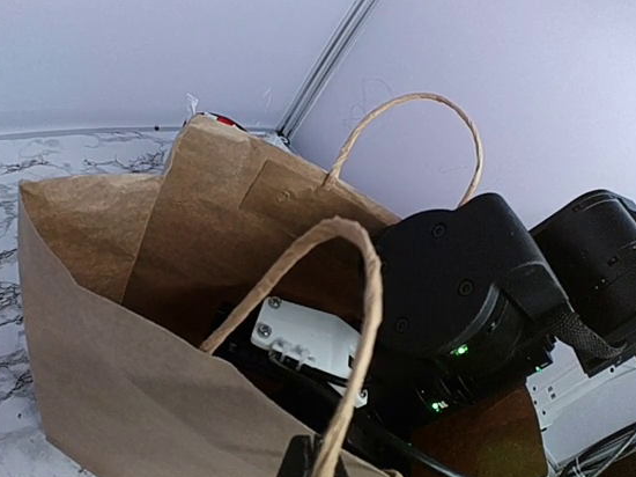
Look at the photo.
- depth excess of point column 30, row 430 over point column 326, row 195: 0.043 m
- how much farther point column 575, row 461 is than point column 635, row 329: 0.436 m
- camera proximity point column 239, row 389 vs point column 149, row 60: point column 239, row 389
